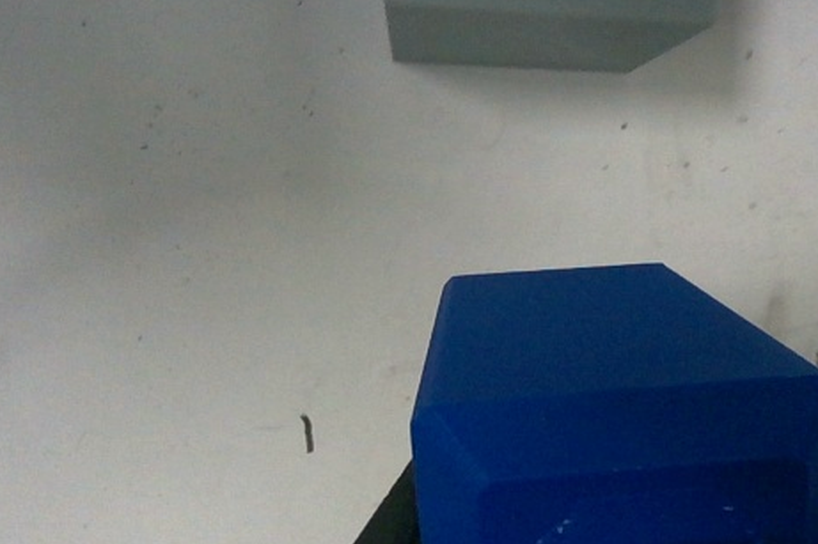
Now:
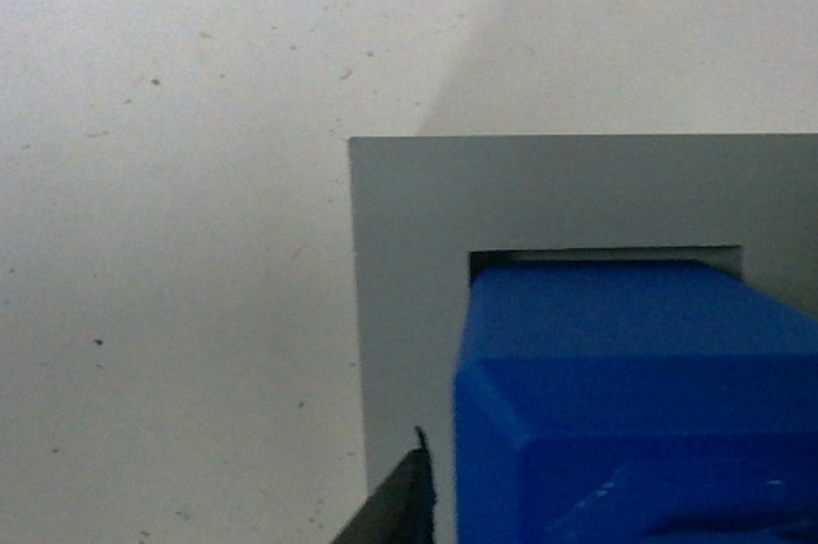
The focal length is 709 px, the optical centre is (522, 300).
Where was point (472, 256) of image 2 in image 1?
out of view
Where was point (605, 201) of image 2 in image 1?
out of view
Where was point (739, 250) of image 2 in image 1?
out of view
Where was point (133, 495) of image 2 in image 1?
[150, 72]
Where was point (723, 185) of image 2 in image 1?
out of view
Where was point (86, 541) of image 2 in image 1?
[105, 111]
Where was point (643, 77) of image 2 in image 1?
out of view
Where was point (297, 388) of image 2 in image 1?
out of view
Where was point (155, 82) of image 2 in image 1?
out of view
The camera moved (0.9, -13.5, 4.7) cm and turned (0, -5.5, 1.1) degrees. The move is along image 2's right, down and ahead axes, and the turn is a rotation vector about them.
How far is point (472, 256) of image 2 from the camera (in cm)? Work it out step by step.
Same point in image 1: out of view, so can't triangulate
Depth ≈ 12.9 cm
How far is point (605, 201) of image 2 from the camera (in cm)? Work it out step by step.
Same point in image 1: out of view, so can't triangulate
Depth ≈ 12.7 cm
